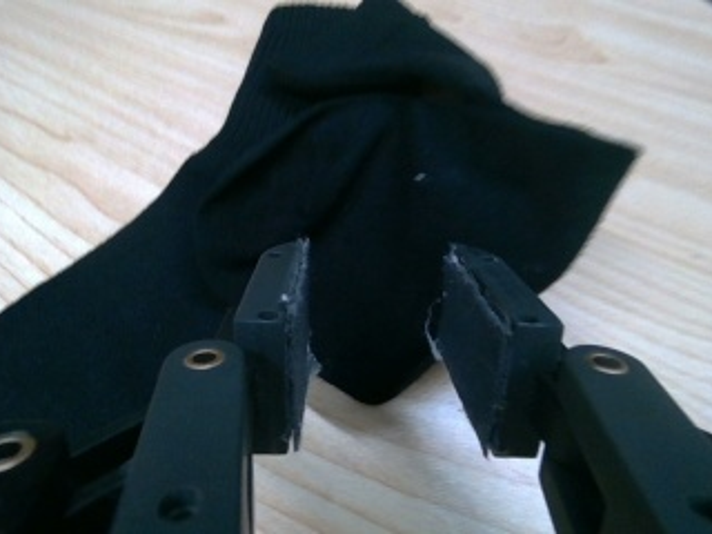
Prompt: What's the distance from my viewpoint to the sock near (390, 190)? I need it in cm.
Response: About 15.4 centimetres from the camera.

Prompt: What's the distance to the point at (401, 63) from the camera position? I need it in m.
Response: It's roughly 0.186 metres from the lens.

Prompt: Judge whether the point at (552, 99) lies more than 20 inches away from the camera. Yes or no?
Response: no

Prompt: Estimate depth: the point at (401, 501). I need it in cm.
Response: 12.1 centimetres, roughly.

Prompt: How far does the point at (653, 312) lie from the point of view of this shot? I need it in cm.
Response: It's about 14.9 centimetres away.

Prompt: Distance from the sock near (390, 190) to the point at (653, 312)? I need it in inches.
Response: About 3.5 inches.

